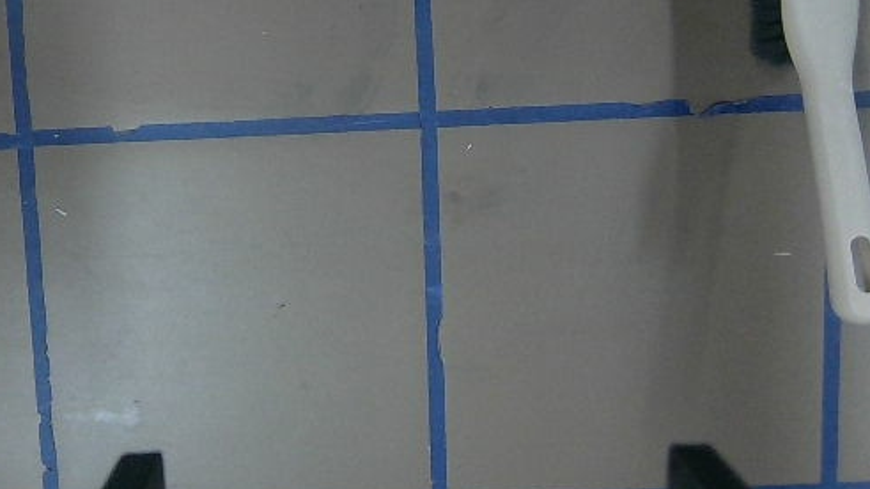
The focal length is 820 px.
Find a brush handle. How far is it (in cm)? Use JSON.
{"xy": [856, 284], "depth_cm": 40.3}
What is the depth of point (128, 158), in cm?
49.5
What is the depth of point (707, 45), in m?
0.479
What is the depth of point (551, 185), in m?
0.489
